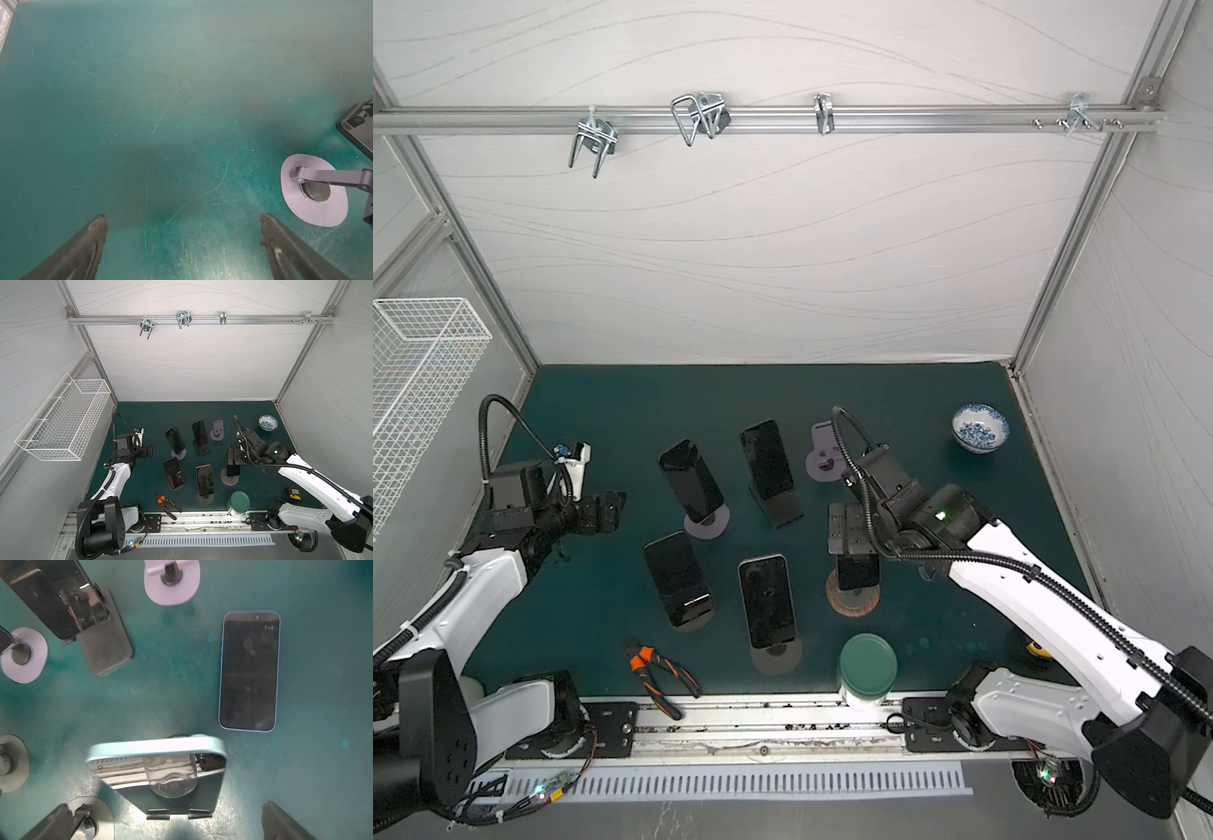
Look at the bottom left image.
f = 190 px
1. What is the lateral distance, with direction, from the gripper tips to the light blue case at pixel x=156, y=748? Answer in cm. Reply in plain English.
Approximately 0.3 cm to the left.
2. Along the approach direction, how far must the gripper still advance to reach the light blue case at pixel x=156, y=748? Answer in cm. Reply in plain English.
Around 0.8 cm to go.
